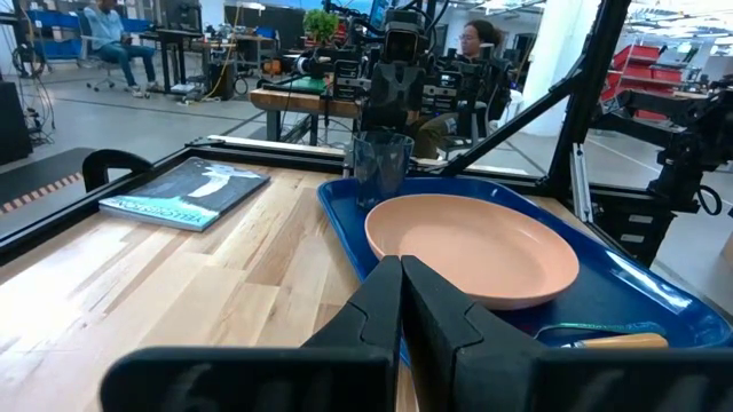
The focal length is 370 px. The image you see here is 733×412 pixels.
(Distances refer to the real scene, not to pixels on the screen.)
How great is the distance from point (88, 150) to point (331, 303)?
3.314m

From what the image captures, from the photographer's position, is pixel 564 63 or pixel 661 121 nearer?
pixel 661 121

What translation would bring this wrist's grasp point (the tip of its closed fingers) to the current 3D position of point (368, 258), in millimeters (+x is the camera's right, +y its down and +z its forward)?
(-11, 39, 338)

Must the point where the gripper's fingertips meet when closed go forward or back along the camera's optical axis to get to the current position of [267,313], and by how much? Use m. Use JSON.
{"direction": "forward", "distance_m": 0.239}

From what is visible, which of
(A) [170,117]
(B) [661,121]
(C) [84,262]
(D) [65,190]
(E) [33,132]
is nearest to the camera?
(C) [84,262]

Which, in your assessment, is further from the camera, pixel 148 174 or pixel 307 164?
pixel 307 164

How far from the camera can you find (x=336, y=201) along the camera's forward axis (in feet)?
1.945

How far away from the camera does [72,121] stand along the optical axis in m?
3.460

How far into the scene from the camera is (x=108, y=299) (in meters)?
0.341

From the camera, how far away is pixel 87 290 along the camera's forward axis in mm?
349

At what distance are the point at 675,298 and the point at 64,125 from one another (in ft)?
14.283

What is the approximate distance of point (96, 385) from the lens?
26.2 cm

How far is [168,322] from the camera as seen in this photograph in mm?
324

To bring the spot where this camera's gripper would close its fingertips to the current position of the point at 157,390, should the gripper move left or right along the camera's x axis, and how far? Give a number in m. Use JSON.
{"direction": "left", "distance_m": 0.031}

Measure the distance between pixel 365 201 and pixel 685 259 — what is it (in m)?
2.674

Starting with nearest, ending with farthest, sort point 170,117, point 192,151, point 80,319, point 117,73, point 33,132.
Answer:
point 80,319, point 192,151, point 33,132, point 170,117, point 117,73

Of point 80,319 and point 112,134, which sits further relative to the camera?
point 112,134

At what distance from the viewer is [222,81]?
4.815m

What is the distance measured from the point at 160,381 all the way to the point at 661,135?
90.9 centimetres

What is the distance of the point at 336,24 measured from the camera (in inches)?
82.95

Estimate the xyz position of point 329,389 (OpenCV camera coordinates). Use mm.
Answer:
(-4, 17, 36)

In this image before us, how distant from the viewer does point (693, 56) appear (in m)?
4.250

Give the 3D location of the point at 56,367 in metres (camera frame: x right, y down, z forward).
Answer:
(-0.230, 0.117, 0.271)

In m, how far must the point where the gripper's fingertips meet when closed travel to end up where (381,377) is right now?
0.075

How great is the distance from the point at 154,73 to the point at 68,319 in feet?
17.405

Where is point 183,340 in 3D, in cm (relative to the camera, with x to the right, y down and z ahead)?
(-15.4, 10.9, 30.7)

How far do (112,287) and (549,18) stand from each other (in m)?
4.991
